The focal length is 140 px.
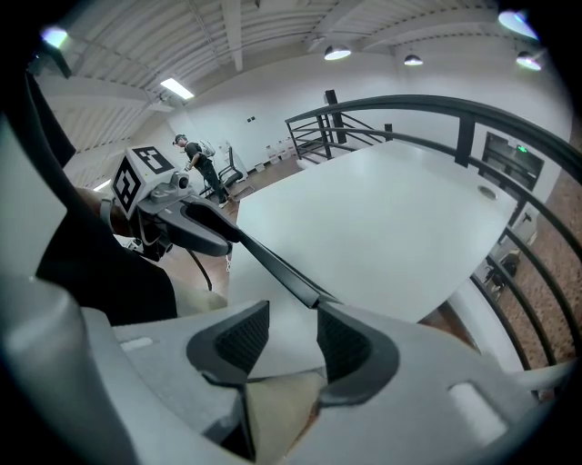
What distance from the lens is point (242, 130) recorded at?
115.30 inches

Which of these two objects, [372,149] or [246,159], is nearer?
[372,149]

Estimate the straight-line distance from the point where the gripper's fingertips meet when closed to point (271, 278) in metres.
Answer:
0.146

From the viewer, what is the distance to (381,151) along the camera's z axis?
0.457m

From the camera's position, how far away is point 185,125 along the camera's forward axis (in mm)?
2341

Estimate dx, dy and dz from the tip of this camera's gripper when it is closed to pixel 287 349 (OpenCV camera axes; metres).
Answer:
(0.001, 0.104, 0.045)

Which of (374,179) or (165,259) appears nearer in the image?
(374,179)

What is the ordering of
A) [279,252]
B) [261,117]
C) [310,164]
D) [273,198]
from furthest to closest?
[261,117] → [310,164] → [273,198] → [279,252]

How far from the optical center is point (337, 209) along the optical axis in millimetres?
312

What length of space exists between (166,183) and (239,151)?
387.5 centimetres

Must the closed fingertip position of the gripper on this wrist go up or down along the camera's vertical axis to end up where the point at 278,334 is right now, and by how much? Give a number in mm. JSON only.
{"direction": "down", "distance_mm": 95}

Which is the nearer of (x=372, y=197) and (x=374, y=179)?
(x=372, y=197)

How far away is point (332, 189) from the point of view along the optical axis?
378mm

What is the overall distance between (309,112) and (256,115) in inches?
94.34

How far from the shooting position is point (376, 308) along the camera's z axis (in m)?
0.151

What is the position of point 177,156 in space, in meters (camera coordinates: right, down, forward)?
(-3.040, -2.014, 2.761)

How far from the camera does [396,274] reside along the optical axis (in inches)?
6.62

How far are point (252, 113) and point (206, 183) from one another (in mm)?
2114

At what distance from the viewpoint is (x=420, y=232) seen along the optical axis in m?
0.193

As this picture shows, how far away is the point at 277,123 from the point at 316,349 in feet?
13.646

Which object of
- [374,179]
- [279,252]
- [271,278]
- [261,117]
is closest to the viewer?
[271,278]

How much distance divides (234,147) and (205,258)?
9.580 ft

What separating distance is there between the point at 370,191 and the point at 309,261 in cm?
24.1

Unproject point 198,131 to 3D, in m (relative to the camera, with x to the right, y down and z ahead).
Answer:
(-2.344, -2.542, 2.598)

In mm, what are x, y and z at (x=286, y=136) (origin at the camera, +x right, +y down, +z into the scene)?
(-137, -2582, 3278)

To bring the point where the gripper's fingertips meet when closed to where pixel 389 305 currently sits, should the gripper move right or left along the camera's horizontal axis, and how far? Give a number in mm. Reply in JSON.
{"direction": "right", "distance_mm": 135}

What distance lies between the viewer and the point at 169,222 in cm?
14.9
